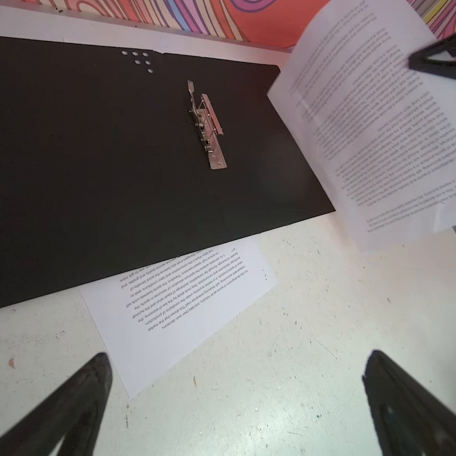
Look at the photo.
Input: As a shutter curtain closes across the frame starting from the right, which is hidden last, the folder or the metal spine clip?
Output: the folder
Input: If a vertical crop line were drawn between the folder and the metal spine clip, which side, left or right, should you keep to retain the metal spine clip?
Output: right
